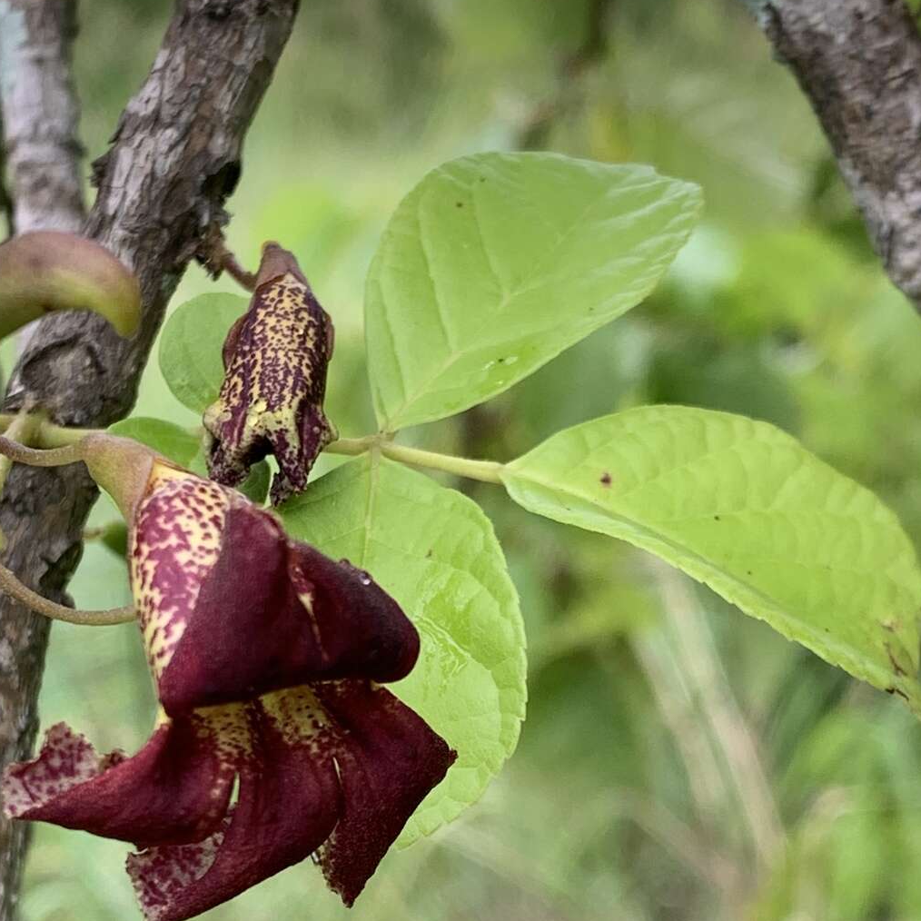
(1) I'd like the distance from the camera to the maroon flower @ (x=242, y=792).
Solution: Approx. 7.0 inches
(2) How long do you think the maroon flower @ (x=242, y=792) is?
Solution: Approx. 1.6 inches
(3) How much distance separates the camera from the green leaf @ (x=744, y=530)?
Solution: Approx. 8.5 inches
